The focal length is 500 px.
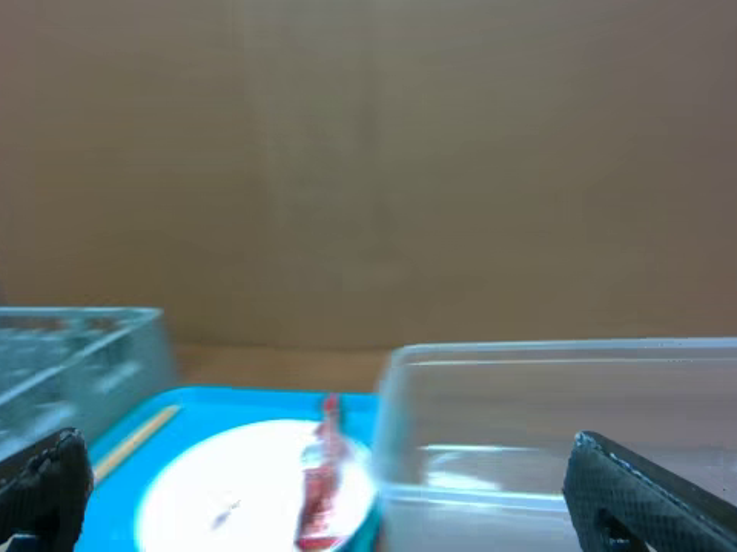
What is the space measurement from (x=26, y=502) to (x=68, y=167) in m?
0.79

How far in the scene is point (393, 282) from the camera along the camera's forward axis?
0.65 meters

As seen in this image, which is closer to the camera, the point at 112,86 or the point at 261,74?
the point at 261,74

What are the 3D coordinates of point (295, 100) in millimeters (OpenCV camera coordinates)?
(-91, -217, 607)

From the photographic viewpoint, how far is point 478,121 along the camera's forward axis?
56.9cm

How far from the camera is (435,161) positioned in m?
0.59

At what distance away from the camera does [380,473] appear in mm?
299

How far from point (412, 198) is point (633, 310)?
283mm

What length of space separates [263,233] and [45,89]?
396 millimetres

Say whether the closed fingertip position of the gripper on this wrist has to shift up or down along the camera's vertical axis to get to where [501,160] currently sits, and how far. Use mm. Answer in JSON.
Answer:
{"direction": "up", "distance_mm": 165}

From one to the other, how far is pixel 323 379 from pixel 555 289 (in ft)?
0.98

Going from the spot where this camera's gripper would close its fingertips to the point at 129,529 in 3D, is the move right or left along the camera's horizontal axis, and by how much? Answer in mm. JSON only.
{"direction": "left", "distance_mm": 188}

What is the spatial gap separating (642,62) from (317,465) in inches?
19.81

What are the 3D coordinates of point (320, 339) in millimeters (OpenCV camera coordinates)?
(-70, 90, 706)

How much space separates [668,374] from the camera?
416 millimetres

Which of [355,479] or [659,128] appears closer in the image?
[355,479]

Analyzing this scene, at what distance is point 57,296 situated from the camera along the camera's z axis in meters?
0.81

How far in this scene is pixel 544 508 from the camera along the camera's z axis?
0.27 meters

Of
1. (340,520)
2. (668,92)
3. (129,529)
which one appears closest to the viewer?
(340,520)

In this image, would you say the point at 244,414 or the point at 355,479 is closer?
the point at 355,479

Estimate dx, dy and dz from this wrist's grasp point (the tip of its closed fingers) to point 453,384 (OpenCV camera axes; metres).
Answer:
(0.083, 0.061, 0.354)

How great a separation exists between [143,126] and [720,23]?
2.192 feet

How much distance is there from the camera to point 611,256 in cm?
58.2

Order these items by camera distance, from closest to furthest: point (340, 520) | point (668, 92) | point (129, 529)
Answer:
point (340, 520), point (129, 529), point (668, 92)

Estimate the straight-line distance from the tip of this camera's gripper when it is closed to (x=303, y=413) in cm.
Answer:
46.2

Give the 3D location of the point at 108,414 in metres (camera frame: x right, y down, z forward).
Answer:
(-0.284, 0.152, 0.519)

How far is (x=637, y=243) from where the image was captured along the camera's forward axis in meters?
0.57
